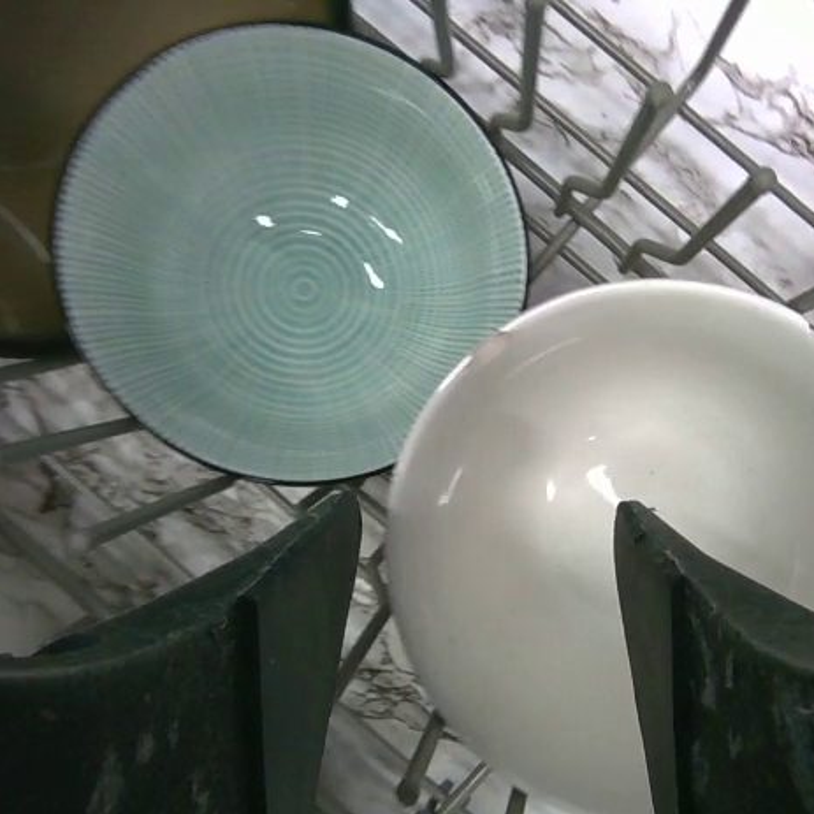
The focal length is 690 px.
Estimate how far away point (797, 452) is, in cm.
16.2
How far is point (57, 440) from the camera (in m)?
0.253
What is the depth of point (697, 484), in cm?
18.3
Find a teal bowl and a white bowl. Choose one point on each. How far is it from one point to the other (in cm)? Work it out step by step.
Teal bowl: at (290, 241), depth: about 20.2 cm
White bowl: at (690, 399), depth: about 17.3 cm
Gap across the image: about 12.0 cm
Depth gap = 20.2 - 17.3 = 2.9 cm
Distance = sqrt(gap across the image^2 + depth gap^2) = sqrt(12.0^2 + 2.9^2) = 12.3 cm
